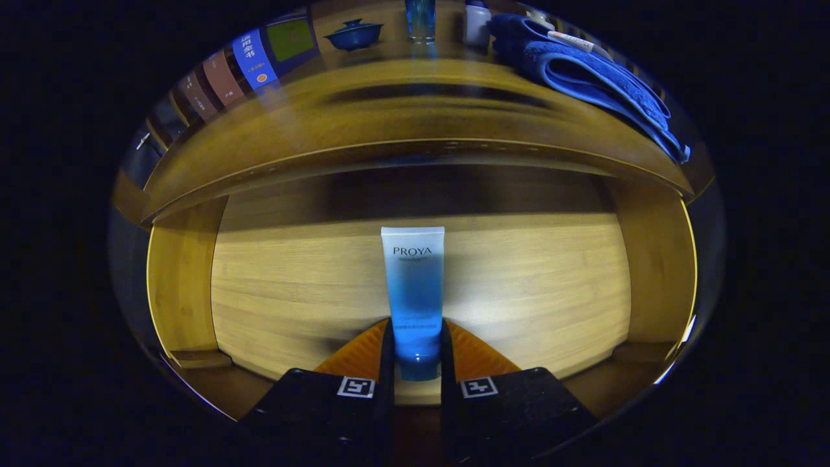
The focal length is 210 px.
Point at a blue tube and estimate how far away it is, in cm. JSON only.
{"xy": [413, 244], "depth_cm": 11.0}
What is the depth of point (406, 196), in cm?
17.3
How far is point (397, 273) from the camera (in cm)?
11.4
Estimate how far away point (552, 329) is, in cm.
13.8
